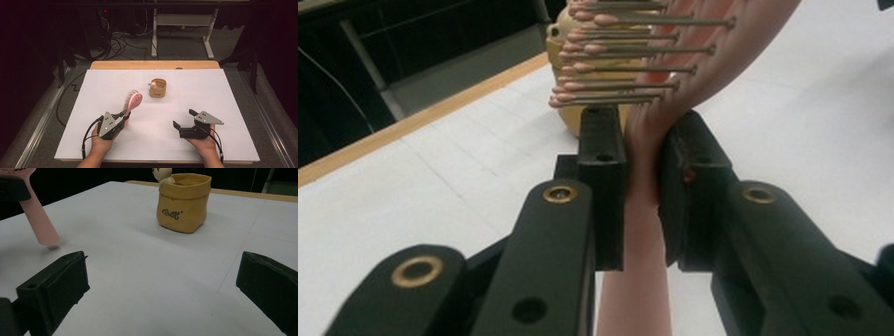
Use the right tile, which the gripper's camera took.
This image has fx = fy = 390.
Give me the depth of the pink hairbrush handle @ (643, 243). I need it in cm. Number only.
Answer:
10.0
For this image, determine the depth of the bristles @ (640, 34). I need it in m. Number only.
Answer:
0.096
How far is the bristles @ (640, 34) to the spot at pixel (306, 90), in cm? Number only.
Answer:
163.9
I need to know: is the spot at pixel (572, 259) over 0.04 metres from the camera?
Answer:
Yes.
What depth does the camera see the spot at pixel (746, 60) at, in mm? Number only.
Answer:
80
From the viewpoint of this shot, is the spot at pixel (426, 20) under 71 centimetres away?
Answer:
No.
